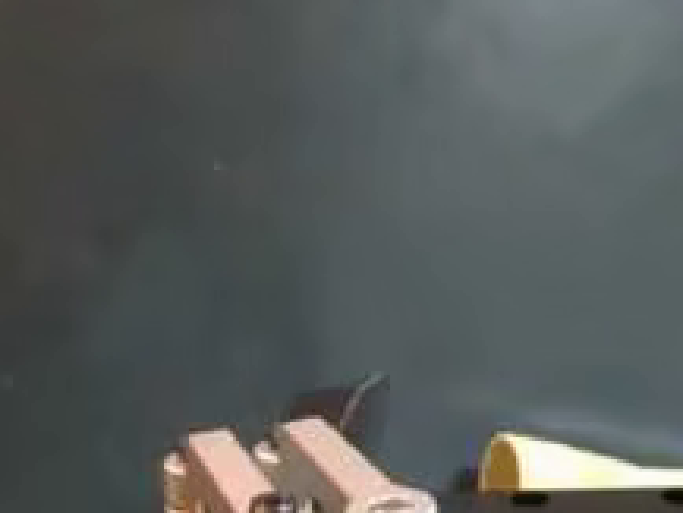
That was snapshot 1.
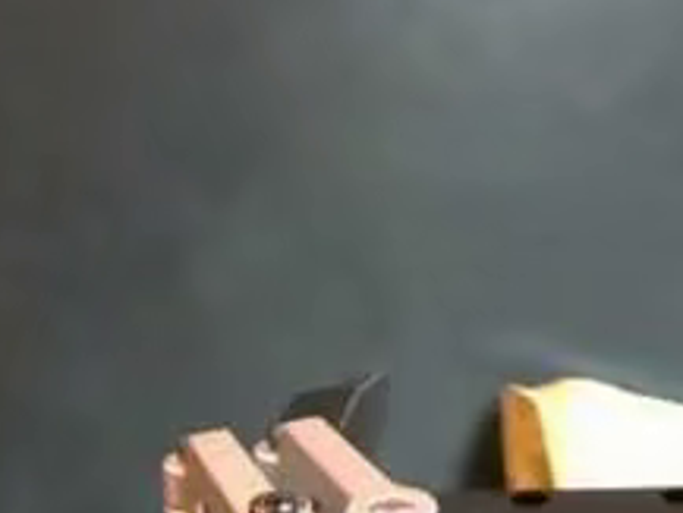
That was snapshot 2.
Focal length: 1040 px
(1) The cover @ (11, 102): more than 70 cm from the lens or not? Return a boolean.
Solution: False
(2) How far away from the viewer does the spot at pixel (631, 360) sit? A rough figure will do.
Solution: About 32 cm.
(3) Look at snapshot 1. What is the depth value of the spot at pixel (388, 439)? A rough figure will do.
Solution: About 25 cm.
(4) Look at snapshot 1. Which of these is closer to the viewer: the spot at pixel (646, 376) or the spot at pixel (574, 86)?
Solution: The spot at pixel (646, 376).
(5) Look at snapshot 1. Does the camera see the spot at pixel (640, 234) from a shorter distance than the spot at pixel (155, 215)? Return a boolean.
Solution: False
